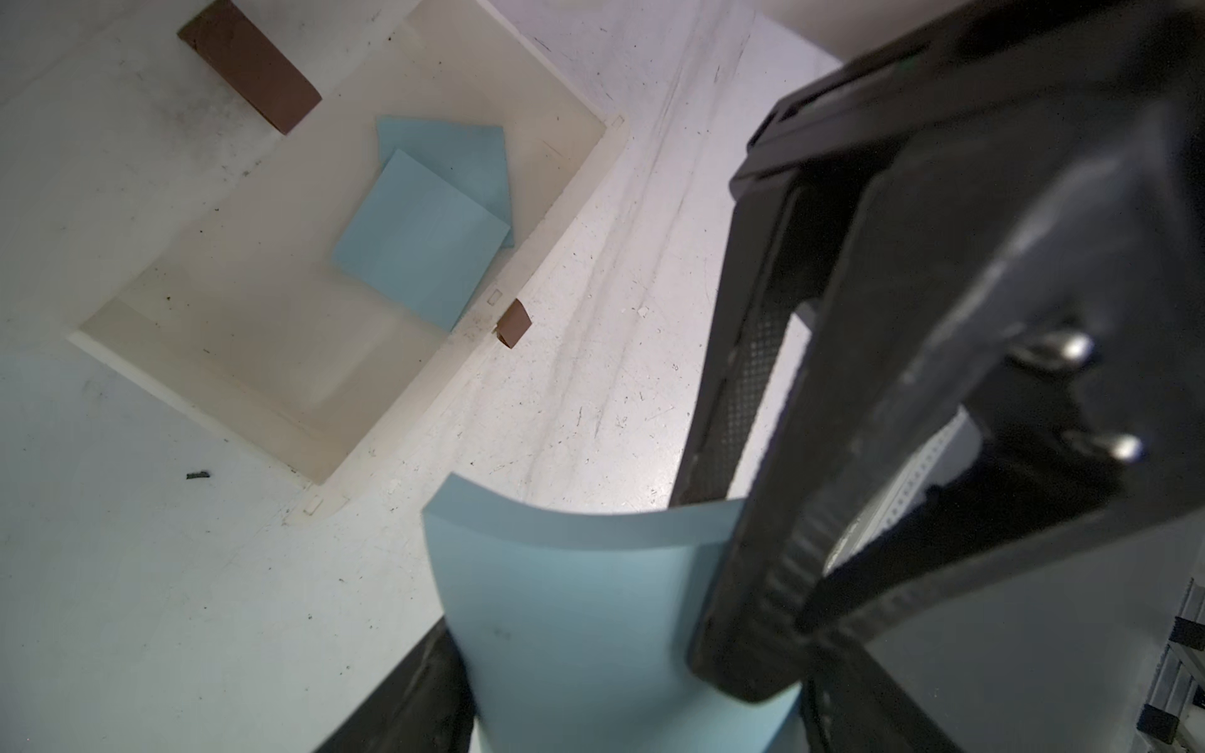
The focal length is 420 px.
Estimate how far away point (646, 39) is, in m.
0.331
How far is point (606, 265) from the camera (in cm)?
31.6
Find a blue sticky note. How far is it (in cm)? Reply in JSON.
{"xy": [420, 241], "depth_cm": 26.1}
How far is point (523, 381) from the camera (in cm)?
29.4
